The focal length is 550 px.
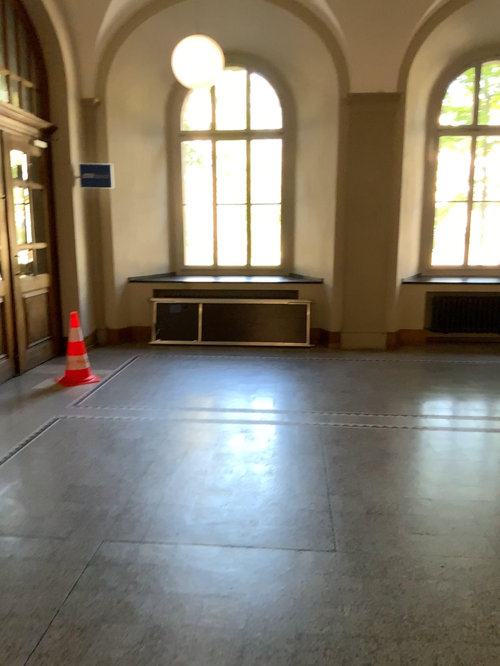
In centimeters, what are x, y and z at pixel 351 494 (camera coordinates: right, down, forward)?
(62, 103, 337)

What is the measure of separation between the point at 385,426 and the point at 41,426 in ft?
9.12

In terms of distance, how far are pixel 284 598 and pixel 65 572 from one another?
1.03 meters

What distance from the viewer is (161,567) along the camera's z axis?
2.64 meters

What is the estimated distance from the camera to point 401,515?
3125 mm

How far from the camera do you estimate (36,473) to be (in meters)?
3.64

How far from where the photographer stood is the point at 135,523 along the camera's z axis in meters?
3.05

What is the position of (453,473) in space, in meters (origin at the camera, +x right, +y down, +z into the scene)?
(1.35, 0.98, 3.66)

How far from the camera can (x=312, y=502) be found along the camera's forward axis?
328 centimetres

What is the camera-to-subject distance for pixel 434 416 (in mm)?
4762

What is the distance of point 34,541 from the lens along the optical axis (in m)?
2.87

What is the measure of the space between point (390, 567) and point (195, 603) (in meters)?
0.95

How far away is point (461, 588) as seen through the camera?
2500 millimetres

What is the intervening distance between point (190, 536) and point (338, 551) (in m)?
0.77

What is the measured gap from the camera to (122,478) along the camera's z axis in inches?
141

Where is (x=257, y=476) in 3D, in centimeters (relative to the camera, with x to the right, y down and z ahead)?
(6, 98, 362)
